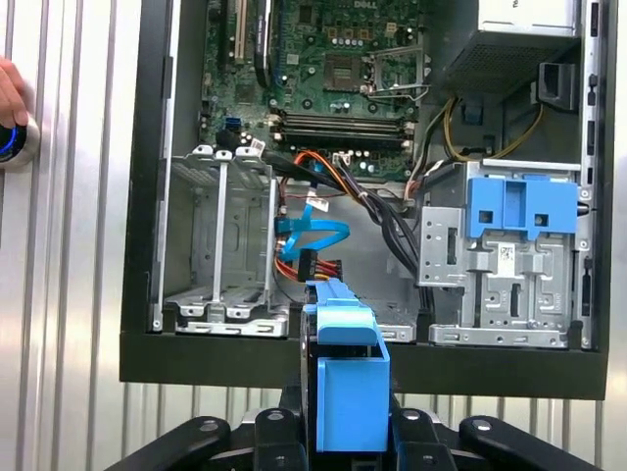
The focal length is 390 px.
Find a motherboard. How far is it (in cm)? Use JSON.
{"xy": [306, 74], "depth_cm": 44.3}
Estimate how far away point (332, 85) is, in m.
0.441
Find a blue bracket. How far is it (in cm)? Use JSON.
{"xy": [532, 205], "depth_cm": 28.8}
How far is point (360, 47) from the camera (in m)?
0.444
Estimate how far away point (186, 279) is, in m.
0.419
